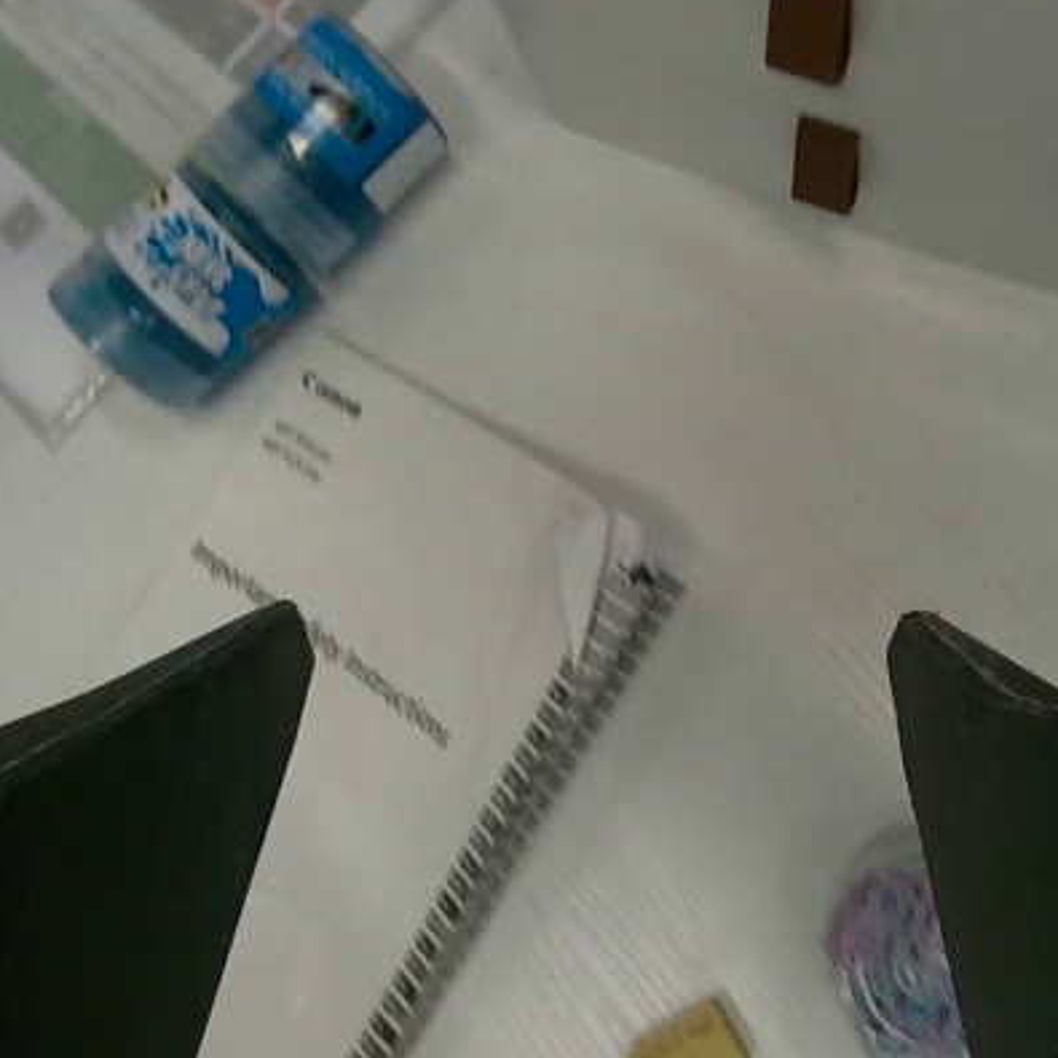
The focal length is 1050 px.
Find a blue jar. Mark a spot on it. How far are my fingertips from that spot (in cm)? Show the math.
Where the fingertips would meet: at (596, 636), depth: about 14.9 cm
Blue jar: at (178, 295), depth: about 36.5 cm
Ahead = object depth - fingertip depth = 36.5 - 14.9 = 21.6 cm
Right of the fingertips: about -15.6 cm
Down from the fingertips: about -9.5 cm
Distance = sqrt(ahead^2 + right^2 + down^2) = sqrt(21.6^2 + (-15.6)^2 + (-9.5)^2) = 28.3 cm
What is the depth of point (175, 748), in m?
0.107
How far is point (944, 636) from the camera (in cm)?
13.1
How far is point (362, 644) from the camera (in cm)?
37.3
